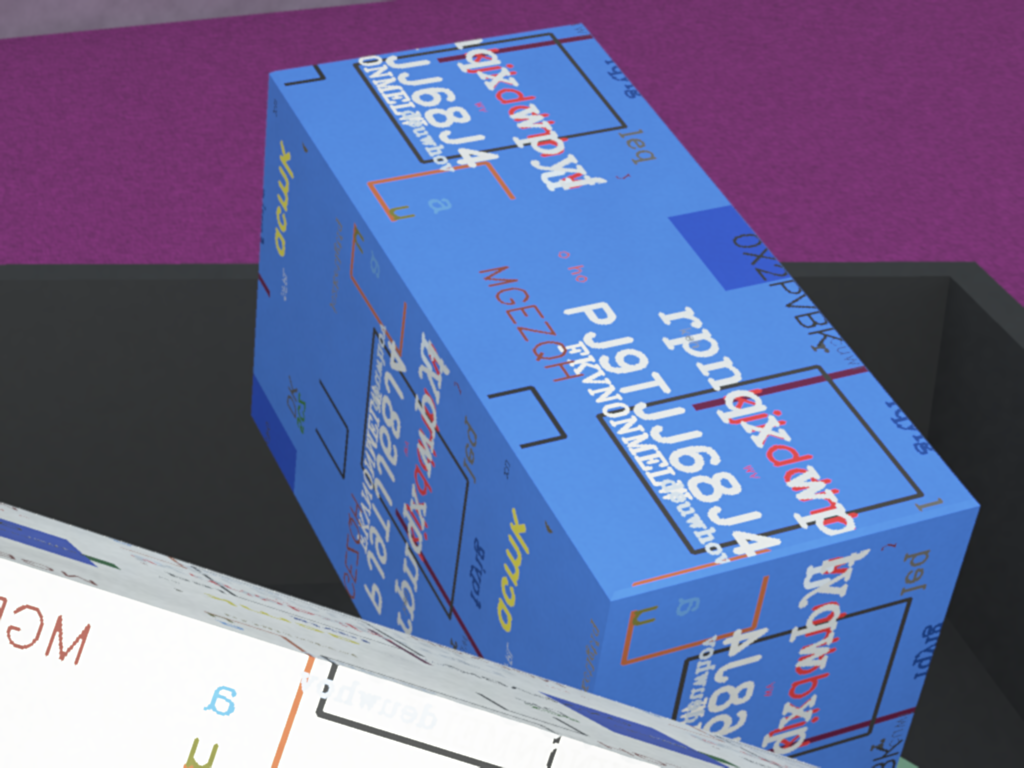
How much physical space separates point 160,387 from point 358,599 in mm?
122

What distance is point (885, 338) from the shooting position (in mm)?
545

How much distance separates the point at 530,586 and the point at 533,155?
81mm

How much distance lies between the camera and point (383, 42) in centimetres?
419.5

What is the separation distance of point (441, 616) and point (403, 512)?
0.059 ft

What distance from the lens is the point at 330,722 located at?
0.213m

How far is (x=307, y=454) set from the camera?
0.421 m

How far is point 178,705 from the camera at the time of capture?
0.685 ft

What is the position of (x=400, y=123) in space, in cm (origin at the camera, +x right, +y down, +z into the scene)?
(-1.8, -4.2, 39.1)

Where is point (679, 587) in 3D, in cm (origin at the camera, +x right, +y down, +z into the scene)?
(2.2, 2.7, 32.0)

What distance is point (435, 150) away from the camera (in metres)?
0.386

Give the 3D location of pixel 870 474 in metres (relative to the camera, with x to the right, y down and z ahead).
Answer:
(0.050, 0.013, 0.338)

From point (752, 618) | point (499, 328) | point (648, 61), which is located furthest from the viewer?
point (648, 61)

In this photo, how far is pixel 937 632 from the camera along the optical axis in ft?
1.159

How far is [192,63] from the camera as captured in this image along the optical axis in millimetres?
3991

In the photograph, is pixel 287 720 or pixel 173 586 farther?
pixel 173 586

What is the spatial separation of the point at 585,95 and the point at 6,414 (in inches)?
6.72

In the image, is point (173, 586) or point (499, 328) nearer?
point (173, 586)

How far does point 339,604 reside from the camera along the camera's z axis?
0.533 metres

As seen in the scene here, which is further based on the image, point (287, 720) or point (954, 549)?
point (954, 549)

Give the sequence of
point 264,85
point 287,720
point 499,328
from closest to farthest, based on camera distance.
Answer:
point 287,720 → point 499,328 → point 264,85

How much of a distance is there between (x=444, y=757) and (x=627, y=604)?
0.339 feet

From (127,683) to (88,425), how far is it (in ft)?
1.035
